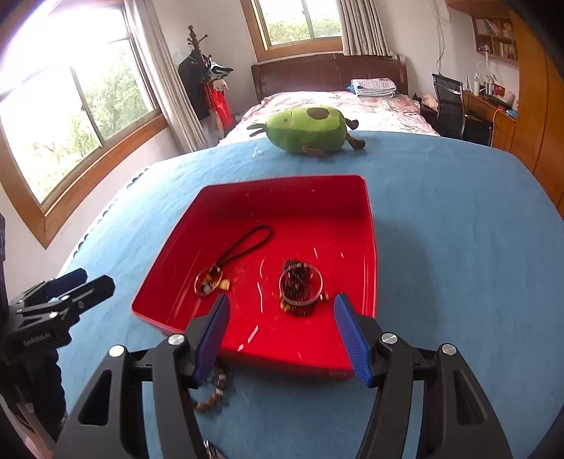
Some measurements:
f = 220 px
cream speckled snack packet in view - no
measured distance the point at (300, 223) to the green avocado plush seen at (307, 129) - 0.223 m
